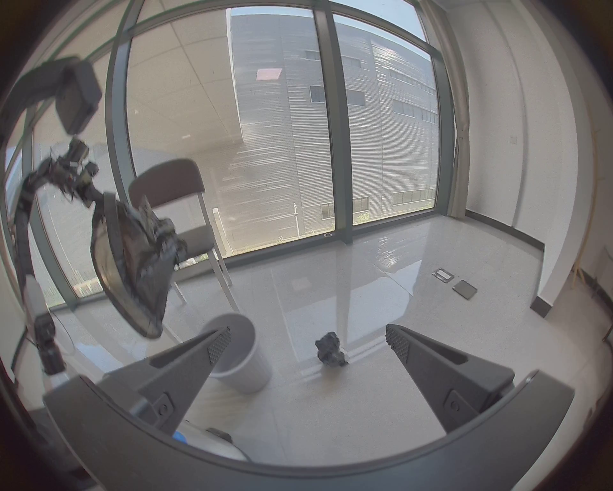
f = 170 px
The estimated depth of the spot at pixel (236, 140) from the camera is 921 millimeters.
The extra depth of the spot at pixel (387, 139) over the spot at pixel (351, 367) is 722 millimeters.
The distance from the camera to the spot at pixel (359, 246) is 1273 millimeters.
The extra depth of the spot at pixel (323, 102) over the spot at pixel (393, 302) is 225 millimeters.
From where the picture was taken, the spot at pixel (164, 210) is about 904 millimeters away.
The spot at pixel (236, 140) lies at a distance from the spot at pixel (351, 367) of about 1356 millimeters.
